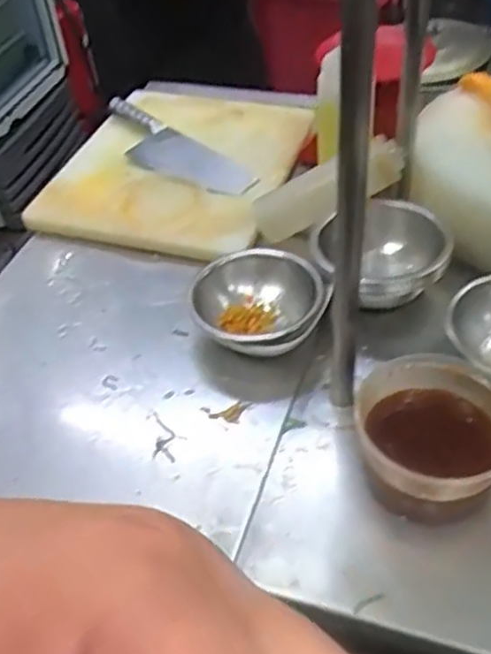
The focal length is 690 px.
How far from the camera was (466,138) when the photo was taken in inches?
35.03

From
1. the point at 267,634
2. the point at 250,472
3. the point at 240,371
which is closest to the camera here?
the point at 267,634

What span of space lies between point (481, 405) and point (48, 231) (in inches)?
25.25

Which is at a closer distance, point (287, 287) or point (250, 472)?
point (250, 472)

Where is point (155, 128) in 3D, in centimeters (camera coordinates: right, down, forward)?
(-14.3, -31.3, 109.7)

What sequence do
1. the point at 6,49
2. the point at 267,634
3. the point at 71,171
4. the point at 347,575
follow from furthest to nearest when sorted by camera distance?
1. the point at 6,49
2. the point at 71,171
3. the point at 347,575
4. the point at 267,634

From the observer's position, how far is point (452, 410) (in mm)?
681

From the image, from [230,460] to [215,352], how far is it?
0.507ft

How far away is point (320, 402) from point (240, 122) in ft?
1.865

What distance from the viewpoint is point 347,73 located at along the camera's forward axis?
48.7cm

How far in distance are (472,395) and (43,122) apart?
1.746 meters

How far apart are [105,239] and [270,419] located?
379 mm

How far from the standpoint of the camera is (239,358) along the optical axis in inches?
31.98

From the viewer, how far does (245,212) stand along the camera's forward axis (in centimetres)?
94.0

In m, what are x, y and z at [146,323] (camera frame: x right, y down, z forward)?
(-0.125, -0.004, 0.868)

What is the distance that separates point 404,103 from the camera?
2.732 feet

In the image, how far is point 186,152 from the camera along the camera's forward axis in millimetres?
1052

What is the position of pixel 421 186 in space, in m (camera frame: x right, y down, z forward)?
(0.227, -0.182, 0.896)

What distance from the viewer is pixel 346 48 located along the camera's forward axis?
47.6cm

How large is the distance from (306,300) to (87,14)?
1521mm

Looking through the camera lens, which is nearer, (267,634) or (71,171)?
(267,634)

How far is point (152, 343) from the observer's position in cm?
84.2

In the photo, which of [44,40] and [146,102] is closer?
[146,102]
